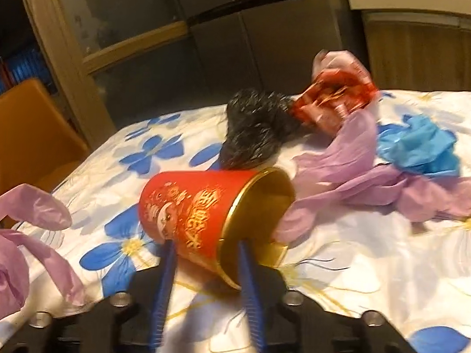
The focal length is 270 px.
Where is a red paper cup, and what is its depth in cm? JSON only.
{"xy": [205, 211], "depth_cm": 12.9}
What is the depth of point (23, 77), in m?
4.392
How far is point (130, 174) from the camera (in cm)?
31.9
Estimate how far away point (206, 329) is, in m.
0.133
